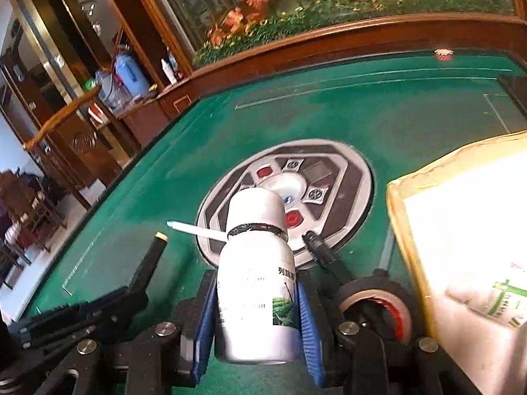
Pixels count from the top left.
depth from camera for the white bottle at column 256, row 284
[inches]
3.9 in.

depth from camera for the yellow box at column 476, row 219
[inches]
5.6 in.

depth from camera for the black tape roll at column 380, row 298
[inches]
5.0 in.

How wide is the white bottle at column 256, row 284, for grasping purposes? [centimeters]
3.3 cm.

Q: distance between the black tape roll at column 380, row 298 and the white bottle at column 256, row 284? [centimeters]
7.6 cm.

